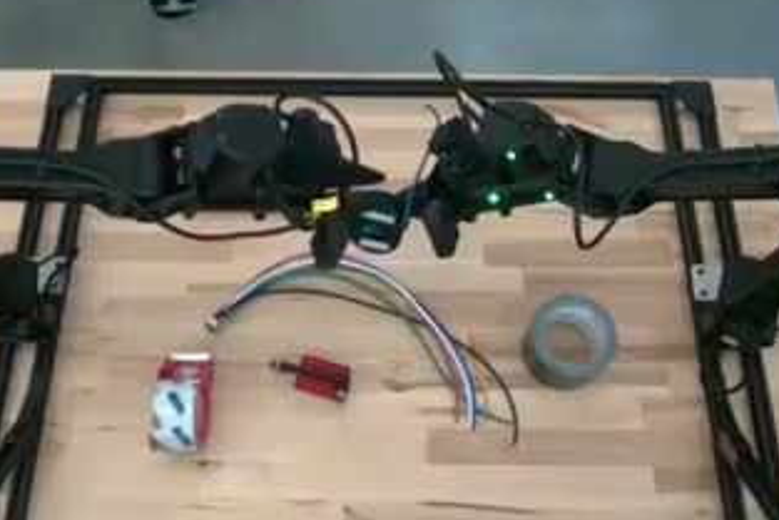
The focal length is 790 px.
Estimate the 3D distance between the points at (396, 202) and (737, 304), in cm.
40.8
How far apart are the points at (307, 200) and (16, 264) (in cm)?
37.6
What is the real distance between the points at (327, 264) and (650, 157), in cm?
33.6
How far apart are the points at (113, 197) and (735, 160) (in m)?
0.570
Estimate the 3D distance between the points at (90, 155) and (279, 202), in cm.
18.3
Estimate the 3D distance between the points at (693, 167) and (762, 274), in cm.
21.8
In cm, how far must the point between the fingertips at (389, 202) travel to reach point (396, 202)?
1.7
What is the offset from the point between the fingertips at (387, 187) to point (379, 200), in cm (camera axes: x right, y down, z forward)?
-0.8, 1.4, -2.4
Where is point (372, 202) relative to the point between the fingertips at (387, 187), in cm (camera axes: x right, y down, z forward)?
-1.6, 1.7, -2.8
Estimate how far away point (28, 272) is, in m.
0.936
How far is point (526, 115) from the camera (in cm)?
78.5
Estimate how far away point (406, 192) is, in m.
0.927
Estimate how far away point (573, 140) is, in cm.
81.6
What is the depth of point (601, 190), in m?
0.788
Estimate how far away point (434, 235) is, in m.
0.830
